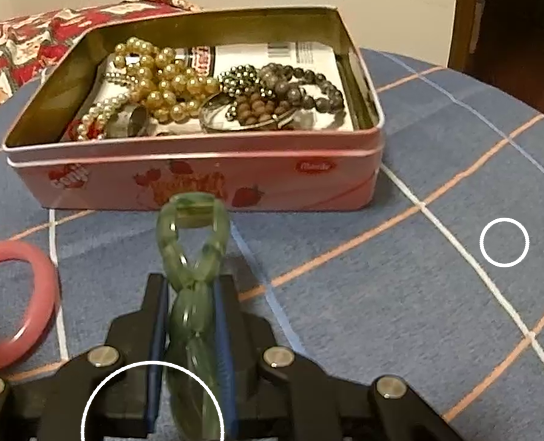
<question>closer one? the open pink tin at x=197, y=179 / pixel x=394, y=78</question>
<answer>the open pink tin at x=197, y=179</answer>
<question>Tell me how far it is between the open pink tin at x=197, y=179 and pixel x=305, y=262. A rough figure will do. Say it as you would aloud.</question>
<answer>six centimetres</answer>
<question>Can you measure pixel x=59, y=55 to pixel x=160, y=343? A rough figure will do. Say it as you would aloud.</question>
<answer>forty-one centimetres</answer>
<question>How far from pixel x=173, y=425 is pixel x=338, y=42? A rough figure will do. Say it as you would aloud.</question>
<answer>twenty-six centimetres</answer>
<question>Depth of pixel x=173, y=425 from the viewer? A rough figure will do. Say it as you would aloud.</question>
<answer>twelve centimetres</answer>
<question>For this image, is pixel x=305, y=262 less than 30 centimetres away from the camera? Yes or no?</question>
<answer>yes</answer>
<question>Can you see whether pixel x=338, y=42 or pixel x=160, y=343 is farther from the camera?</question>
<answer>pixel x=338, y=42</answer>
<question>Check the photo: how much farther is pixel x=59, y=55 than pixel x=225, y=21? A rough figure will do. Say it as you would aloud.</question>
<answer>ten centimetres</answer>
